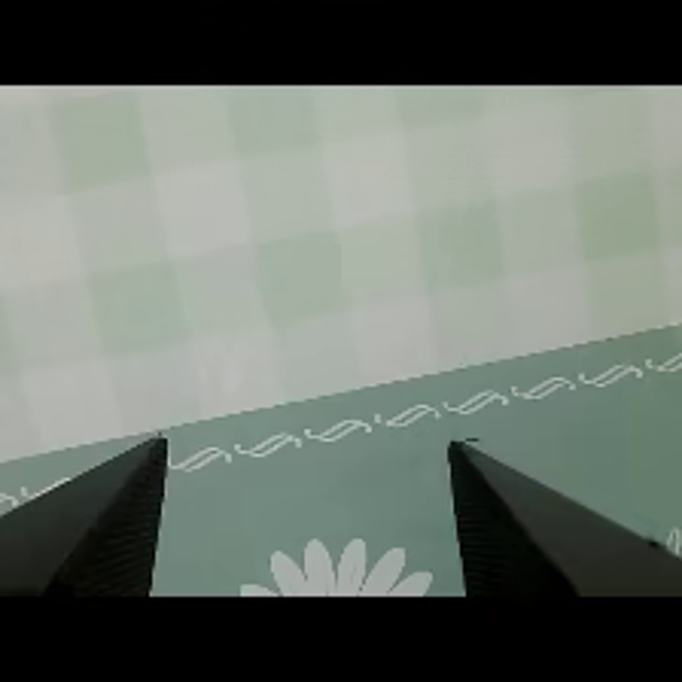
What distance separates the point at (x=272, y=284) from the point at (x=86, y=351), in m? 0.094 metres
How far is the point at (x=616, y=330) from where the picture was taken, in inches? 14.5 inches
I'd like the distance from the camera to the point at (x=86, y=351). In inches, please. 13.7 inches
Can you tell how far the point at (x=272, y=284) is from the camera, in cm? 35.0 centimetres
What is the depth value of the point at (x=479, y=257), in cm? 35.7 centimetres
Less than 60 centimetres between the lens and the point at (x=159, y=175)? Yes
